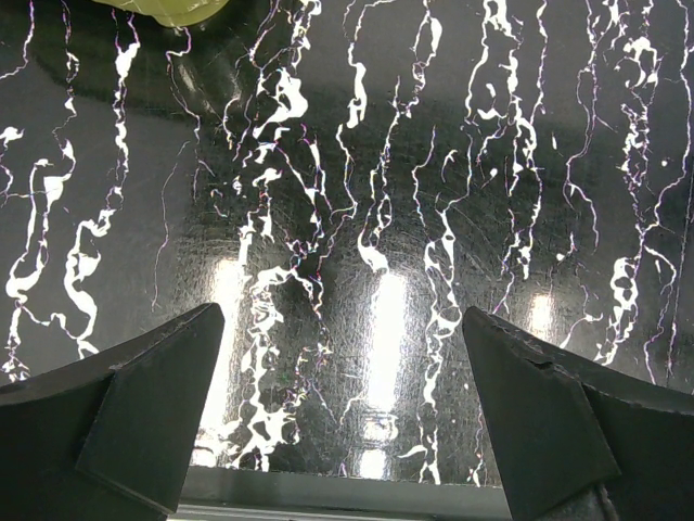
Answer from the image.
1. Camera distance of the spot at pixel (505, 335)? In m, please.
0.117 metres.
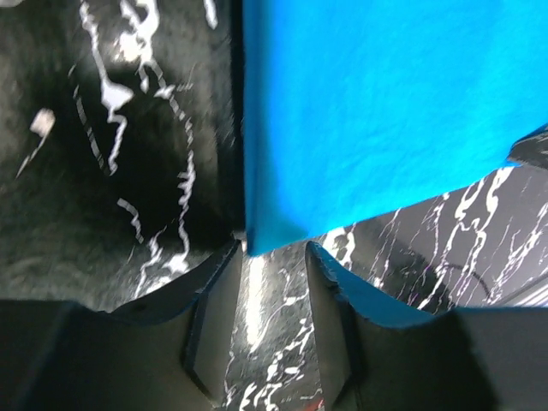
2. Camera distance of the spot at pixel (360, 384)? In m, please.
0.064 metres.
